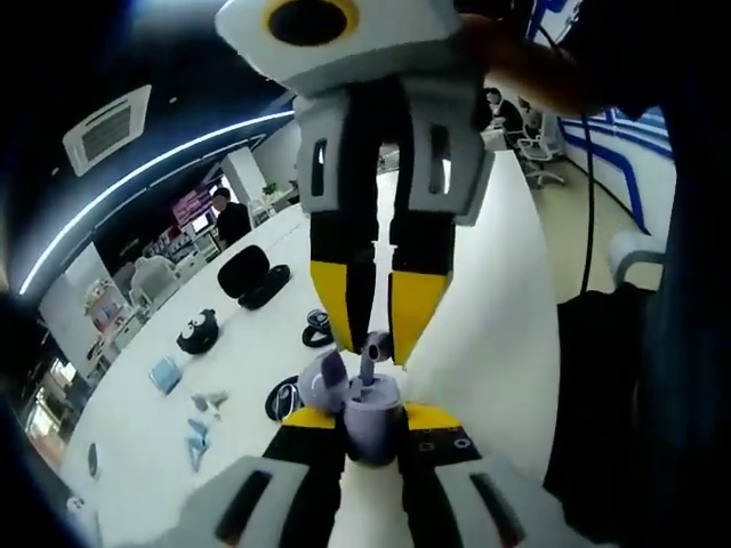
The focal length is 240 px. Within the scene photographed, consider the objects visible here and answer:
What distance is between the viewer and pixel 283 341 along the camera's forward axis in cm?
20.3

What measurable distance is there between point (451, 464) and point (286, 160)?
253.30 inches

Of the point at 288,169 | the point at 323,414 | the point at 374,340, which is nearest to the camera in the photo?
the point at 323,414

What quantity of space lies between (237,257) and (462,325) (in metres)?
0.315

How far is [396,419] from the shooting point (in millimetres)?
83

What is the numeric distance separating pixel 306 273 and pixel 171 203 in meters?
6.294

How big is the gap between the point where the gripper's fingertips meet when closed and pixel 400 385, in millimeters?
33

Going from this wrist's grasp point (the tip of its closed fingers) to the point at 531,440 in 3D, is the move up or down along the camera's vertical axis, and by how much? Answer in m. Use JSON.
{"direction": "down", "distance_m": 0.030}

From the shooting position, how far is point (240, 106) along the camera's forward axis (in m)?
2.328

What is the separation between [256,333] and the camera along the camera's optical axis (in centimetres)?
21.9

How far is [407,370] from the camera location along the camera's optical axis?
159 millimetres

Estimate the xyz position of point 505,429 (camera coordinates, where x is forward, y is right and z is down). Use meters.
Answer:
(0.098, 0.072, 0.077)

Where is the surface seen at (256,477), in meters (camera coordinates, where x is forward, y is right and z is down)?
(0.045, -0.031, 0.052)

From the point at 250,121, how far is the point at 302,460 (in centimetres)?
438.0

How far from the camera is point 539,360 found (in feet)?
0.501

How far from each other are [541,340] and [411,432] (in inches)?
6.71

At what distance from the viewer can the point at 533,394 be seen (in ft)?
0.392

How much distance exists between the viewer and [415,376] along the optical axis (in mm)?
155

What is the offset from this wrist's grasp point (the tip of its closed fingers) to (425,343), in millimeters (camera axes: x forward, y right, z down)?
(72, 48, -3)

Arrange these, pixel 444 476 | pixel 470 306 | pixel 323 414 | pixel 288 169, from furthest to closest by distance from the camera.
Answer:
pixel 288 169
pixel 470 306
pixel 323 414
pixel 444 476

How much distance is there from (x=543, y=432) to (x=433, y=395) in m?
0.073

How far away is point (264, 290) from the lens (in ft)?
1.075

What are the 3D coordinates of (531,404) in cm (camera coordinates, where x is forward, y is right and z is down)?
(11.2, 9.9, 7.3)

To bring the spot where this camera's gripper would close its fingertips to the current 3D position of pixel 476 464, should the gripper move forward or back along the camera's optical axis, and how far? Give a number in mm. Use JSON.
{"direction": "back", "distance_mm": 71}

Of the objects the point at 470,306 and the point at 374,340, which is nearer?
the point at 374,340

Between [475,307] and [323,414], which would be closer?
[323,414]

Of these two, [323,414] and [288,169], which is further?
[288,169]
